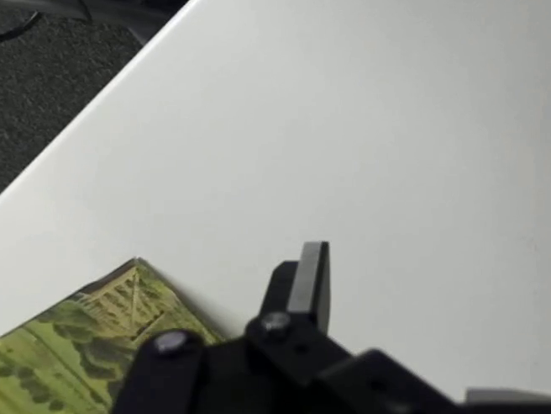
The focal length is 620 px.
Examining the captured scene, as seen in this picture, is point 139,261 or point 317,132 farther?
point 139,261

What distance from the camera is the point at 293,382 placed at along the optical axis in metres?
0.102

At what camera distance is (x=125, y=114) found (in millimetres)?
310

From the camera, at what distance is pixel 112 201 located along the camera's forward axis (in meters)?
0.320

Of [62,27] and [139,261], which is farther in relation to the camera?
[62,27]

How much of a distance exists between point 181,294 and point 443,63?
17.0cm

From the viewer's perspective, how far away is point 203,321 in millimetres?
320

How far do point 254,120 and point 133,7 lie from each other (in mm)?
834

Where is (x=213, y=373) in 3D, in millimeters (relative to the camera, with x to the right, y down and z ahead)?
(-11, 30, 115)

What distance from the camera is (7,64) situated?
1.413 metres

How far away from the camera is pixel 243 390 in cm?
11.5

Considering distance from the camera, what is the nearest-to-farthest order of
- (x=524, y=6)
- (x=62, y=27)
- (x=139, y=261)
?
(x=524, y=6) < (x=139, y=261) < (x=62, y=27)

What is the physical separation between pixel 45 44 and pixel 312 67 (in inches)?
48.80

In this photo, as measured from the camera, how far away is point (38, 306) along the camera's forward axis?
341mm

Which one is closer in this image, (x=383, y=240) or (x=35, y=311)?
(x=383, y=240)

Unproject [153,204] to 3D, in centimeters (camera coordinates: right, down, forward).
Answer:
(-5.8, -0.2, 31.4)

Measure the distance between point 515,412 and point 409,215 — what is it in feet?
0.655

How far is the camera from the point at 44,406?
0.747 feet

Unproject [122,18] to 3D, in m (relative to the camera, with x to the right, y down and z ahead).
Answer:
(-0.239, -0.300, 1.031)

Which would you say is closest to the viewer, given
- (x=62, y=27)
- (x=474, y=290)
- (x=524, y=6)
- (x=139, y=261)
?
(x=524, y=6)

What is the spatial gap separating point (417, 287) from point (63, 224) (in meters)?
0.179

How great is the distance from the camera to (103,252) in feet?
1.071

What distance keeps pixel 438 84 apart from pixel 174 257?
0.504ft
